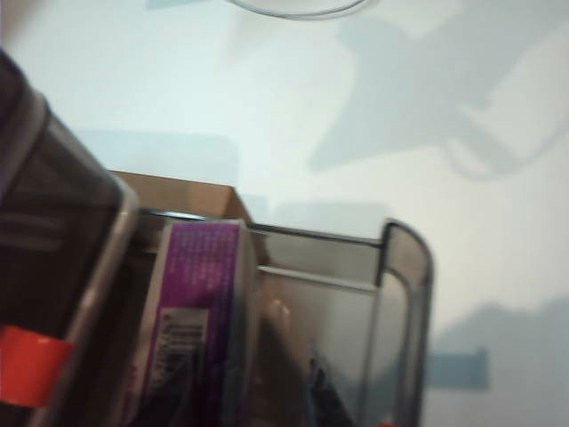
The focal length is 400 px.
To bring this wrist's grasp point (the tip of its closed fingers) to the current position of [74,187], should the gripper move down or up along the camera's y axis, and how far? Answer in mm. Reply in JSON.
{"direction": "up", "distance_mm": 47}

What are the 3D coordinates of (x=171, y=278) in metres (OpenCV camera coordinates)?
(-0.032, 0.017, 0.107)

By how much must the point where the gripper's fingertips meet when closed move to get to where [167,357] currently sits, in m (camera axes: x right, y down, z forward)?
(-0.021, -0.003, 0.004)

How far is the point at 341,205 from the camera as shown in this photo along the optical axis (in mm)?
290

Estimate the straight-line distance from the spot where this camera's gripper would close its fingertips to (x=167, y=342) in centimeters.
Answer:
2.3

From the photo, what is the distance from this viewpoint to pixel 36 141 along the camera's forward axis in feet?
0.356

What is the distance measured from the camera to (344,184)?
0.298m

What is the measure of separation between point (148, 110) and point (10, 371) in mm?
299

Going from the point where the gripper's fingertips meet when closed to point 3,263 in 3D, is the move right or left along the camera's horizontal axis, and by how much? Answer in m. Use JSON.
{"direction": "left", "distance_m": 0.068}

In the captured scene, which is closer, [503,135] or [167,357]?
[167,357]

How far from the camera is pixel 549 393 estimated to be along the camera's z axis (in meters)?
0.217

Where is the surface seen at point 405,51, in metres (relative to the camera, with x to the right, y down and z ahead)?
(0.097, -0.140, 0.347)

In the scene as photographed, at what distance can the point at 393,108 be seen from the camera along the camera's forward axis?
0.322 meters

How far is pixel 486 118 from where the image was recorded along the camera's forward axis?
30.1 centimetres

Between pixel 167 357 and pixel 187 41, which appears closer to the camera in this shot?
pixel 167 357

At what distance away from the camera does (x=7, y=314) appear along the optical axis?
11.1 cm

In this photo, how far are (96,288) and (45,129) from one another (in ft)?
0.192

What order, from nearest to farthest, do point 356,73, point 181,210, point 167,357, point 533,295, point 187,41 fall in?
point 167,357 → point 181,210 → point 533,295 → point 356,73 → point 187,41

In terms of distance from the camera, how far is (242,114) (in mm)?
347

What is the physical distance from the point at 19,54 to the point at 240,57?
26.3cm

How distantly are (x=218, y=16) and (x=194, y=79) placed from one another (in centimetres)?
8.7

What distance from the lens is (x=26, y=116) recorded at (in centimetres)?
10.2

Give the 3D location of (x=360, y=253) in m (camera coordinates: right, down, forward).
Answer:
(0.022, 0.012, 0.131)

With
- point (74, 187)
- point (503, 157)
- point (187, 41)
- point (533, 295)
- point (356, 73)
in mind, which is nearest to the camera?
point (74, 187)

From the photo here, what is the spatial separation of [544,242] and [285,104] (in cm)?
21.7

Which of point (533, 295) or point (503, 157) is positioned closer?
point (533, 295)

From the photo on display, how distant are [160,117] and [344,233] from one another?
201 mm
